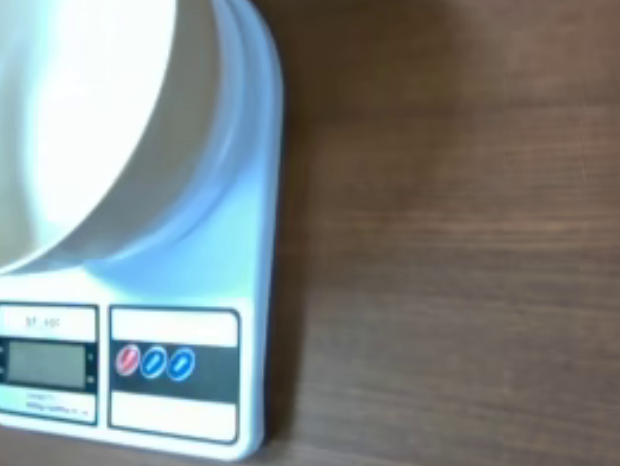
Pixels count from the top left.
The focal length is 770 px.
How much is the distance from the spot at x=150, y=5 to the spot at x=314, y=367?
1. 274 millimetres 2. 57 millimetres 3. 162 millimetres 4. 96 millimetres
3. 162 millimetres
Quick one: depth of the spot at x=314, y=367?
1. 316 millimetres 2. 534 millimetres
1. 316 millimetres
Quick one: depth of the spot at x=117, y=181?
1. 116 millimetres 2. 246 millimetres
2. 246 millimetres
Work out how far the spot at x=521, y=177 is from the camera's viewpoint.
1. 526 millimetres 2. 297 millimetres 3. 931 millimetres 4. 168 millimetres
2. 297 millimetres
the depth at the spot at x=426, y=329?
1. 300 millimetres 2. 161 millimetres
1. 300 millimetres
Where along the depth axis is the spot at x=367, y=364, counting from the camera?
1. 53 millimetres 2. 171 millimetres 3. 307 millimetres 4. 95 millimetres
3. 307 millimetres
In this picture, how far from the camera is the spot at x=412, y=343?
1. 423 millimetres 2. 595 millimetres 3. 215 millimetres 4. 301 millimetres
4. 301 millimetres
